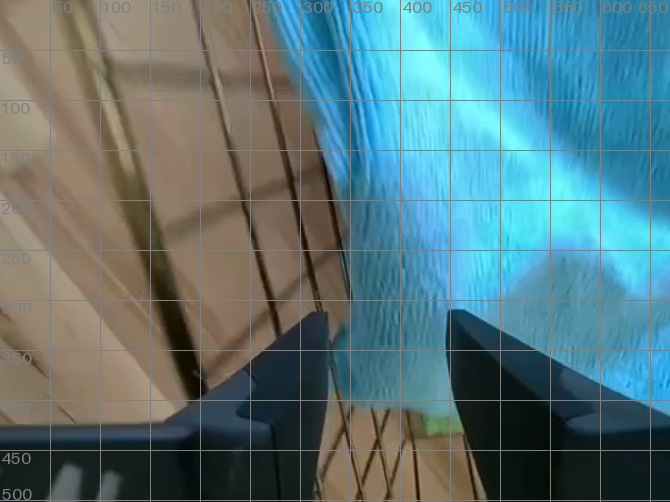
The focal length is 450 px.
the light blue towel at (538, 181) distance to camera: 15.6cm
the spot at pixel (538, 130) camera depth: 15.7cm
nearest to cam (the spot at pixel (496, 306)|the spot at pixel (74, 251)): The spot at pixel (496, 306)
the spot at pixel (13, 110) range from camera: 20.9cm
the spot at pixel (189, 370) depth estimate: 23.2cm
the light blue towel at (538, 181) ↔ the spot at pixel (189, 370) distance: 18.5cm
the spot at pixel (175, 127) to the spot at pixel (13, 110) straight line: 7.8cm
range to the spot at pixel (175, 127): 20.2cm
